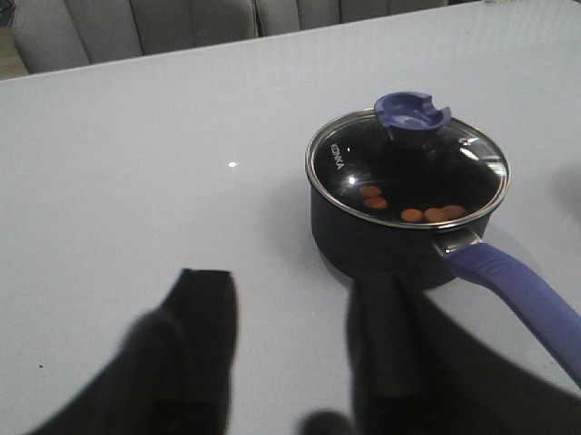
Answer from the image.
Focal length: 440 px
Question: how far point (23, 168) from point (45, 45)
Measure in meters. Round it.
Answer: about 0.45 m

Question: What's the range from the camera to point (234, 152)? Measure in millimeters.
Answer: about 571 mm

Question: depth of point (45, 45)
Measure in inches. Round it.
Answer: about 35 in

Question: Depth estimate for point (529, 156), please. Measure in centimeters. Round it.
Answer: about 54 cm

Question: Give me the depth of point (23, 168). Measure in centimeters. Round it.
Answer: about 56 cm

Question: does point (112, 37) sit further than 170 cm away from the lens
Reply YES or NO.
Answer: NO

